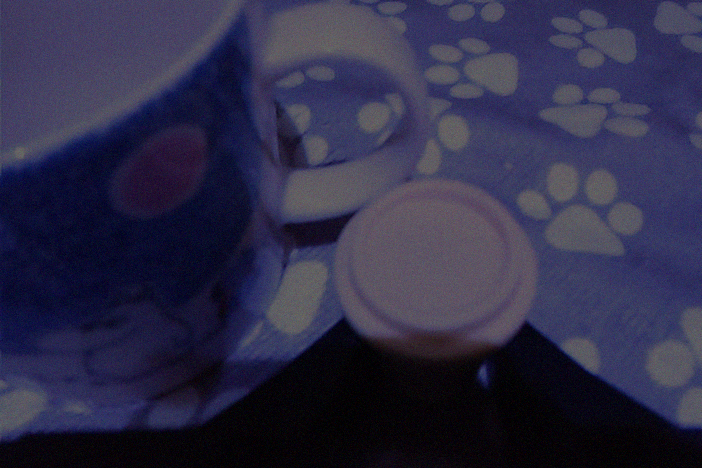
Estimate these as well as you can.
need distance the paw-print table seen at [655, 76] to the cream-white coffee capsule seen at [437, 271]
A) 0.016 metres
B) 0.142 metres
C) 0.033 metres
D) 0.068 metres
B
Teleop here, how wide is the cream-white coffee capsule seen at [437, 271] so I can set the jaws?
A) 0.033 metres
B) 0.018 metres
A
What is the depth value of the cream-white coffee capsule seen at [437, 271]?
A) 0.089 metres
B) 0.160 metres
A
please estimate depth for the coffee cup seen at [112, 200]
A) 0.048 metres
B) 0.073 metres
B
